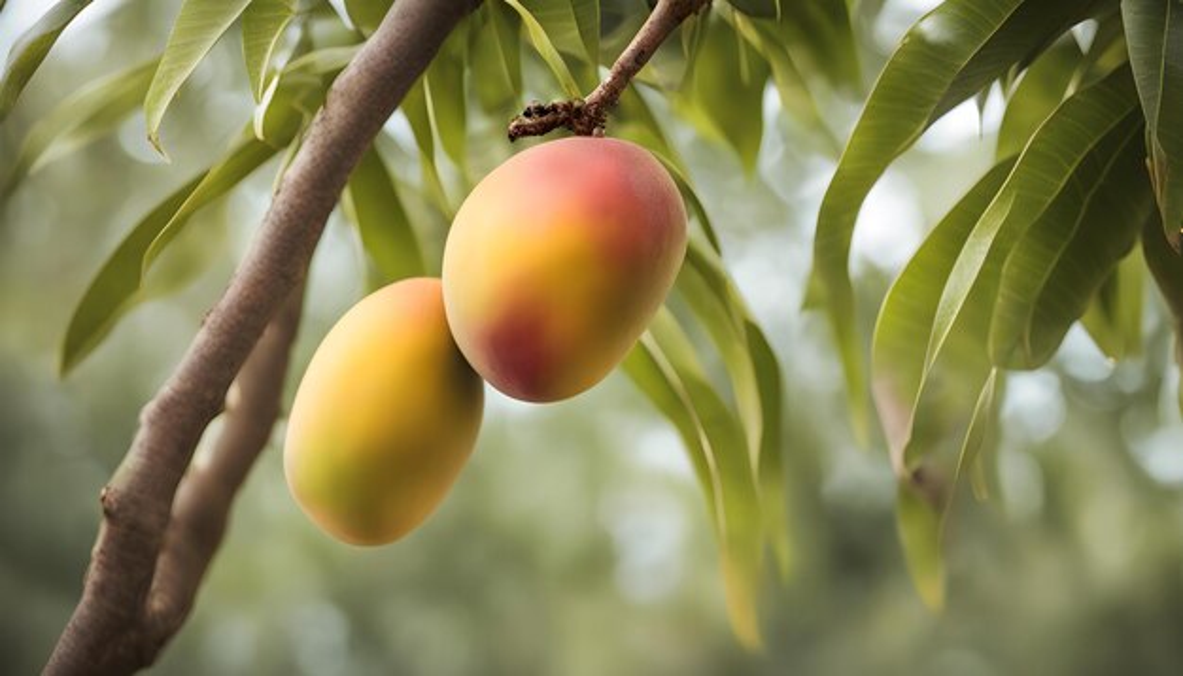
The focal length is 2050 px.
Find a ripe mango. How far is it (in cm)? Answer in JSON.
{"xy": [382, 416], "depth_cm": 73.4}
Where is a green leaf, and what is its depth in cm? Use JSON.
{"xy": [726, 476], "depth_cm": 86.5}
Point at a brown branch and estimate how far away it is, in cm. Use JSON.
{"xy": [218, 478], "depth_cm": 91.2}
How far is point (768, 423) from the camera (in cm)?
85.9
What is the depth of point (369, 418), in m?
0.734
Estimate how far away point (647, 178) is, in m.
0.691
